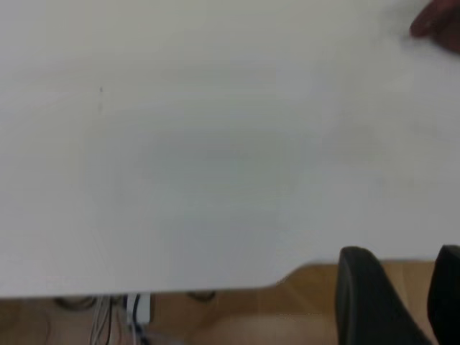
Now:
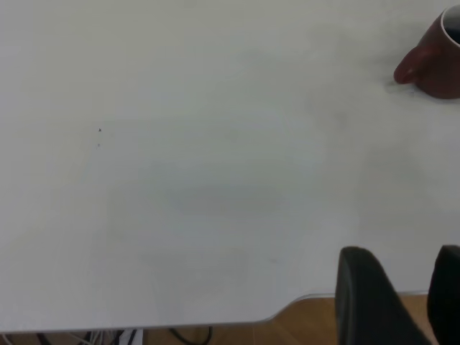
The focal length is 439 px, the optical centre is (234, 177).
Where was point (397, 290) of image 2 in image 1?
[403, 256]
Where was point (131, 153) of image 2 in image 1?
[131, 115]
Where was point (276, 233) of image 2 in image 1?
[281, 198]
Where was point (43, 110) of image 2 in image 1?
[39, 69]
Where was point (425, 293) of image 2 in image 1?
[432, 259]
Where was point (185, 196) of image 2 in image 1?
[187, 160]
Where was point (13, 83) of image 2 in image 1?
[6, 39]
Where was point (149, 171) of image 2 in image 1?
[151, 134]
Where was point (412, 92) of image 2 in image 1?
[429, 46]
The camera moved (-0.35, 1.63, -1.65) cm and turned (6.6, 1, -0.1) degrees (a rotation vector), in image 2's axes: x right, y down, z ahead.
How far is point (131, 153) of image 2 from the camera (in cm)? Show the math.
Same point in image 1: (131, 115)
Lens distortion: small
Without the rotation = (131, 115) rotated by (-6.6, -1, 0.1) degrees = (124, 166)
Disparity in y = 166 − 153 = 13 px
Pixels from centre = 166 − 177 = -11 px
Depth = (focal length × move down − pixels from centre × move ahead) ÷ disparity = (439 × 1.63 − (-11) × (-1.65)) ÷ 13 = (715.57 − 18.15) ÷ 13 = 697.42 ÷ 13 = 53.6 cm
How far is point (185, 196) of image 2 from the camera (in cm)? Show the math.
Same point in image 1: (187, 160)
Lens distortion: small
Without the rotation = (187, 160) rotated by (-6.6, -1, 0.1) degrees = (179, 211)
Disparity in y = 211 − 196 = 15 px
Pixels from centre = 211 − 177 = 34 px
Depth = (focal length × move down − pixels from centre × move ahead) ÷ disparity = (439 × 1.63 − 34 × (-1.65)) ÷ 15 = (715.57 − (-56.1)) ÷ 15 = 771.67 ÷ 15 = 51.4 cm
